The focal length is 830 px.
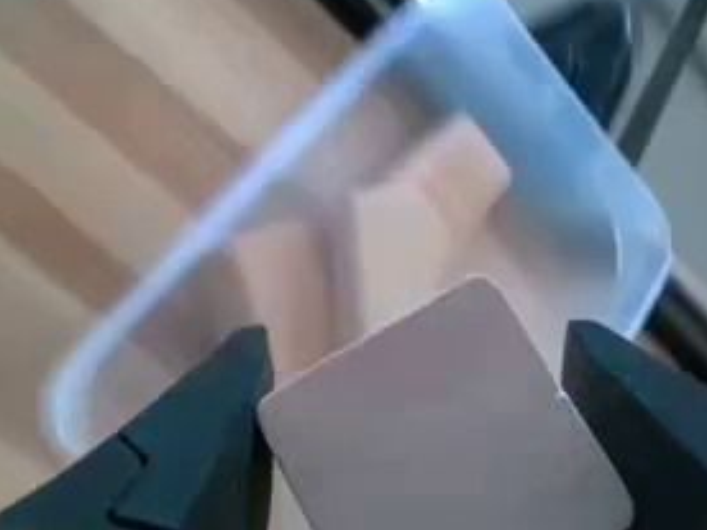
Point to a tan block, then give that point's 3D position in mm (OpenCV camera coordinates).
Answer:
(444, 462), at (9, 20, 85)

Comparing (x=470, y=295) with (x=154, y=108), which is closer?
(x=470, y=295)

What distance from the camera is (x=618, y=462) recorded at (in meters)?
0.084

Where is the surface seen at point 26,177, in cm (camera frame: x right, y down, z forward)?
(-9.8, -2.6, 24.4)

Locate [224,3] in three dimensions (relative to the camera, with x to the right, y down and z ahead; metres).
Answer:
(-0.045, -0.092, 0.286)

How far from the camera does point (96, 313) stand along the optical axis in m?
0.252

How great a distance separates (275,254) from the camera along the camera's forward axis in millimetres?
247

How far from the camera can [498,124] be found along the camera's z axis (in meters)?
0.302

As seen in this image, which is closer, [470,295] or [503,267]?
[470,295]

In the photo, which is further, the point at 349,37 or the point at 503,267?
the point at 503,267

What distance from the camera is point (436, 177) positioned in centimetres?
28.4

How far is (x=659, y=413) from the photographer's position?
0.079 metres

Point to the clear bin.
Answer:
(375, 244)

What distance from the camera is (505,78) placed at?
0.926 ft

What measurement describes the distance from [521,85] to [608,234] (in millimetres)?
68

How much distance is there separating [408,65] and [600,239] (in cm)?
9.7

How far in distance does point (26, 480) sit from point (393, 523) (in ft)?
0.601

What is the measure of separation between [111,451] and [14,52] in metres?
0.209

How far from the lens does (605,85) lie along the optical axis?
32.1 centimetres
